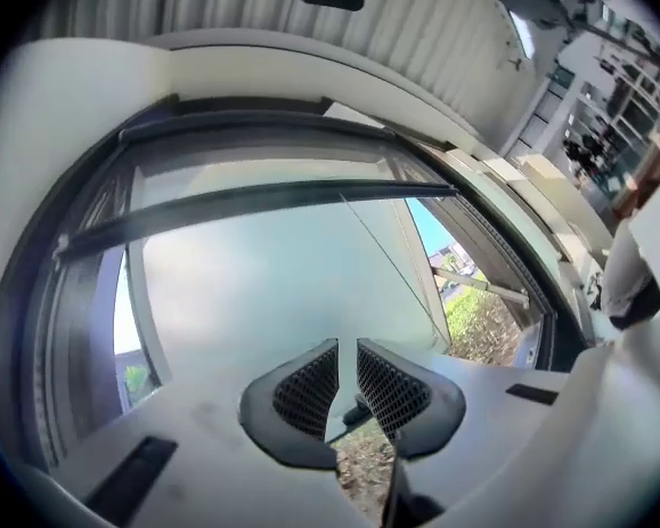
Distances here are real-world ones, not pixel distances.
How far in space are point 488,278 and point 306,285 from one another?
0.523 m

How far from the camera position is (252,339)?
1.126 ft

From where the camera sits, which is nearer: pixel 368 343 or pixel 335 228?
pixel 368 343

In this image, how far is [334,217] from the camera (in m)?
0.507

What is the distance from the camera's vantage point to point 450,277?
49.0cm

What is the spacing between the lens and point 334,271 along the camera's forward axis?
0.462 metres

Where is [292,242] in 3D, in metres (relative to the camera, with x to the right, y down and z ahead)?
(-0.097, -0.055, 0.436)

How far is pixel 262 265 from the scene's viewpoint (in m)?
0.393

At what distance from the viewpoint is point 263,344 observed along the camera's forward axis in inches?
13.74

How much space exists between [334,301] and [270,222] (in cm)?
26.0

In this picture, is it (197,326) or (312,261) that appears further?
(312,261)

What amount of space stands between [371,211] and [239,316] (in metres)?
0.503

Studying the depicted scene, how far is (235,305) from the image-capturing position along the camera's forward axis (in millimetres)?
349

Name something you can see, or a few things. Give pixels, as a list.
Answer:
- bar (260,197)

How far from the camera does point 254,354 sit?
0.336m

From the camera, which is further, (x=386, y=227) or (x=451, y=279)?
(x=386, y=227)

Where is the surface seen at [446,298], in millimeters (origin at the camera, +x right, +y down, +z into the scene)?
(400, 123, 518)

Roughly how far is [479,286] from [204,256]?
0.730 metres
